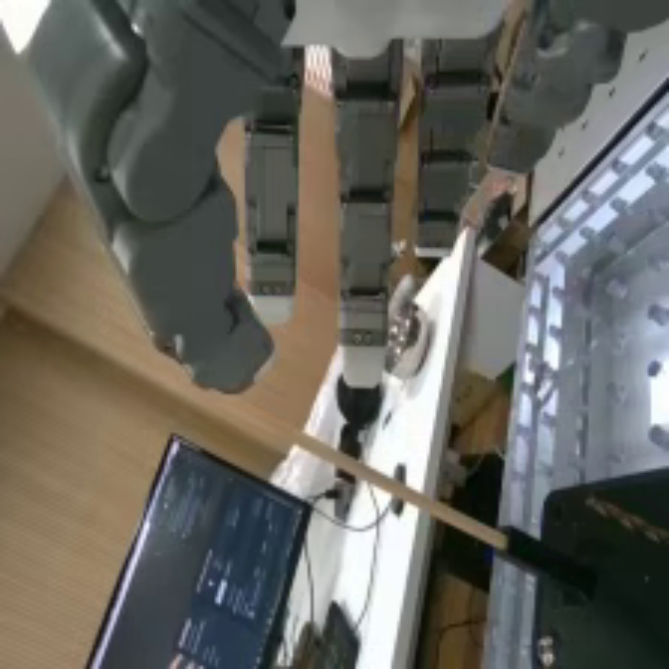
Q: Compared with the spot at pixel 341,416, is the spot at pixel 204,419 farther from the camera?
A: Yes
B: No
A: A: Yes
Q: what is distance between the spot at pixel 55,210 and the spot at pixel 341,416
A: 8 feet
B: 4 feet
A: A: 8 feet
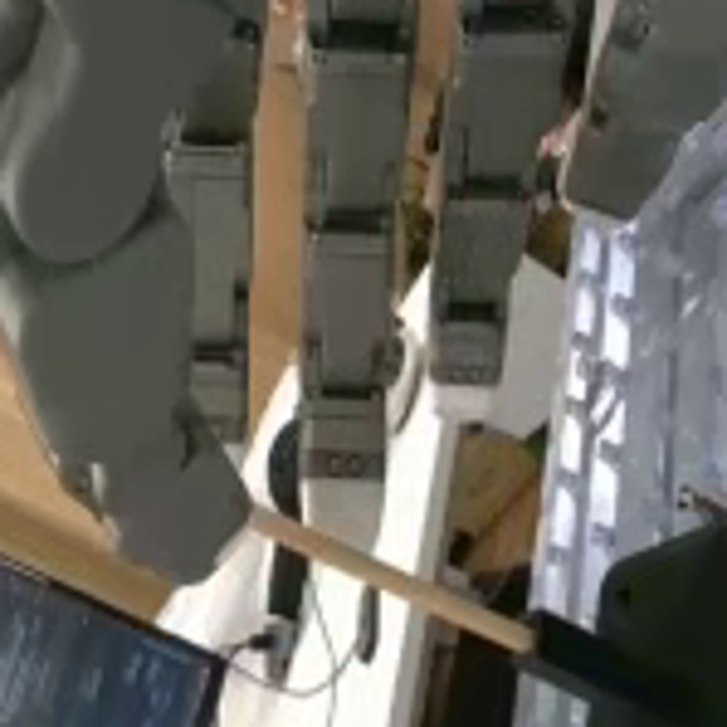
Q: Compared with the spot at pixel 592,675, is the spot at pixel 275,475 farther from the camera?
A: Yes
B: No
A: A: Yes
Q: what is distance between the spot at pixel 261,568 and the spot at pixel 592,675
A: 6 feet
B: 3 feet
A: B: 3 feet
